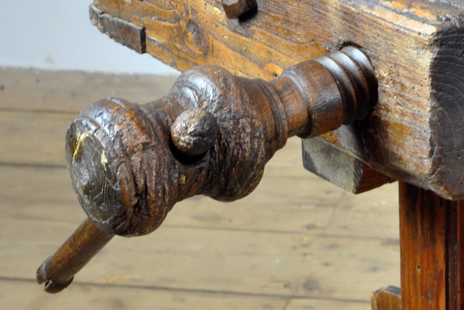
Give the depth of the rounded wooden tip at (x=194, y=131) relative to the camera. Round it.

around 5ft

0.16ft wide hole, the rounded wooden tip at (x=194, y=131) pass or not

yes

